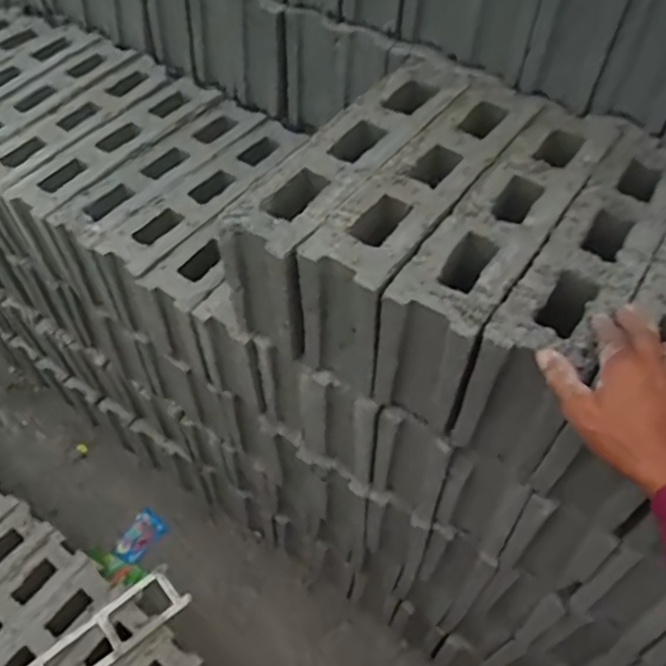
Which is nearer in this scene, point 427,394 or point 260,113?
point 427,394

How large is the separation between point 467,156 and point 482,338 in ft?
0.843

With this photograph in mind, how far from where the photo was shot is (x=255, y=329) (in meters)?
0.812

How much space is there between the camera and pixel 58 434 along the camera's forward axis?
5.441 feet

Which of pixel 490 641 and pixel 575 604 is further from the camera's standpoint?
pixel 490 641

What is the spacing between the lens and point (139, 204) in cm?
99.0

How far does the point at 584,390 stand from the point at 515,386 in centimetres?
10.8

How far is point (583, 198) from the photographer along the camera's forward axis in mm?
704

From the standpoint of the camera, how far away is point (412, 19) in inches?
34.91

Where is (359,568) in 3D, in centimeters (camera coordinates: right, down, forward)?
(5.1, 44.4, 120.9)

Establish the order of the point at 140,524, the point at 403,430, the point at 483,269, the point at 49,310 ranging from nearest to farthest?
the point at 483,269 < the point at 403,430 < the point at 49,310 < the point at 140,524

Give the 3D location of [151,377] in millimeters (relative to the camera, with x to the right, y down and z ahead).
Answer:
(-336, 82, 1186)

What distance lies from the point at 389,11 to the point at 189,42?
1.415ft

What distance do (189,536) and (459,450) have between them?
103.8 centimetres

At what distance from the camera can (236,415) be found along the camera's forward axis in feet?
3.493

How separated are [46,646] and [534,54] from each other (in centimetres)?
118.7

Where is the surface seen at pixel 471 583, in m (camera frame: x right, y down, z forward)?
(0.212, 0.384, 0.981)

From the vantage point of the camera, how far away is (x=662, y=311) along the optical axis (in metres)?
0.602

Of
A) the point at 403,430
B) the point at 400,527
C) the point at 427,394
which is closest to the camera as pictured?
the point at 427,394

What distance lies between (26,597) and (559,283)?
3.518 ft

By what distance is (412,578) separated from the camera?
1.073 m

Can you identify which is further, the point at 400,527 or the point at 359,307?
the point at 400,527

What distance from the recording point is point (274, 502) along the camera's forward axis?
50.61 inches
